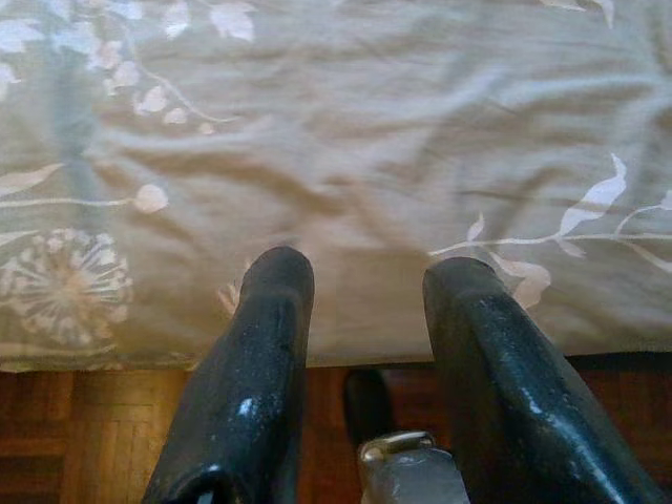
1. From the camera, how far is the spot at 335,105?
about 298 millimetres
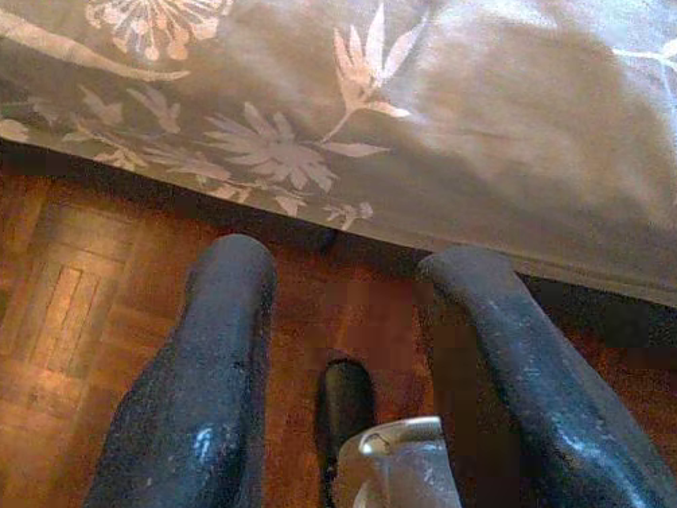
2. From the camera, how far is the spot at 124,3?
about 280 millimetres
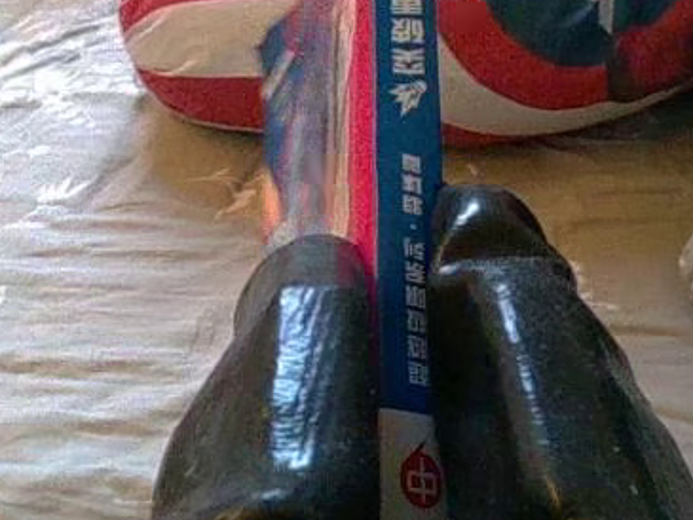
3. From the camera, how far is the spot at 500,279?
about 73 millimetres
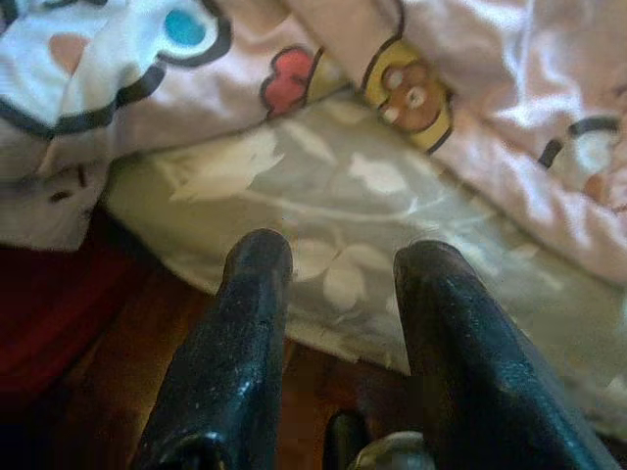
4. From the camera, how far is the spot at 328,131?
about 281 millimetres
